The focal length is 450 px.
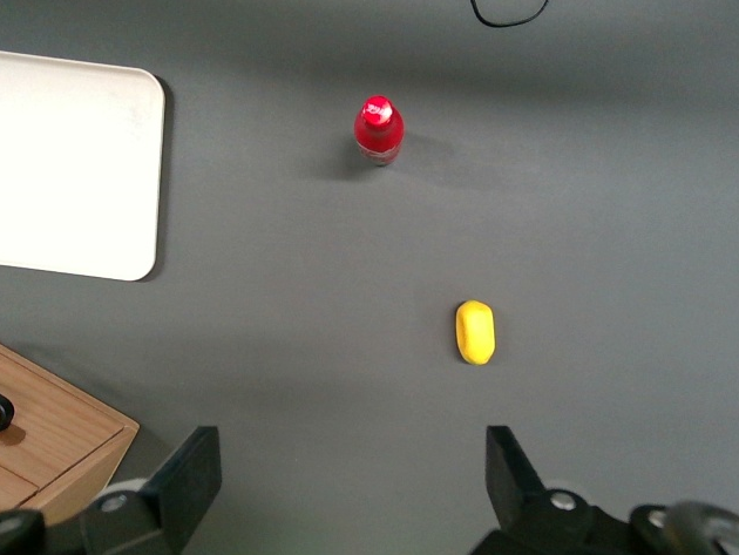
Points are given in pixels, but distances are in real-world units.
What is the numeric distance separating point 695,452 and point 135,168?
0.84m

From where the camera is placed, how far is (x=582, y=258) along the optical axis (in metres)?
0.58

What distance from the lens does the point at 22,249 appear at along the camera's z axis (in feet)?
1.97

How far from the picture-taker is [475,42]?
55.3 cm

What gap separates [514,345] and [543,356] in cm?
4.3

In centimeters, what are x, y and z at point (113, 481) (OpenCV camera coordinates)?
(-36.5, 29.1, 64.1)

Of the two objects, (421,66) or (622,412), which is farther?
(622,412)

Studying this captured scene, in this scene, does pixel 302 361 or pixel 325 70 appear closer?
pixel 325 70

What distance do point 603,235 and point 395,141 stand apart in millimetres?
314

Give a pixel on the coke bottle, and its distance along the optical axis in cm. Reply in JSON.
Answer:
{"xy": [378, 130], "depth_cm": 40.5}

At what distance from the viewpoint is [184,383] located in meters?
0.62

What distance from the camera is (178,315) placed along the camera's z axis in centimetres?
60.7

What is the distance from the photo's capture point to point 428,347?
1.981 feet

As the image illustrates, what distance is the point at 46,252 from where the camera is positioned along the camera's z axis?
1.970ft

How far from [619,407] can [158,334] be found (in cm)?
63.5

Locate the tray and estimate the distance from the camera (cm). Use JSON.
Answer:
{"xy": [72, 161], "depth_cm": 58.4}

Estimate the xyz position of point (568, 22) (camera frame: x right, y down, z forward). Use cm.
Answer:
(24.4, -31.2, 54.7)

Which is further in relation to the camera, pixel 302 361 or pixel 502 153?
pixel 302 361

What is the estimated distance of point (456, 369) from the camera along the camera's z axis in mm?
606
